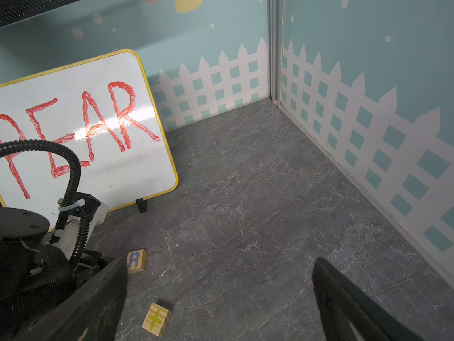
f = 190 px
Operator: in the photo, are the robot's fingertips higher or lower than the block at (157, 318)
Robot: higher
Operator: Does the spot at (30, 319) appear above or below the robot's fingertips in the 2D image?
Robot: below
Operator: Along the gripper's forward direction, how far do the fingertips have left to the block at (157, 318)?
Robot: ~9 centimeters
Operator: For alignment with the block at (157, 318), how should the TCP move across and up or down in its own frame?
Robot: left by 9 centimeters and down by 22 centimeters
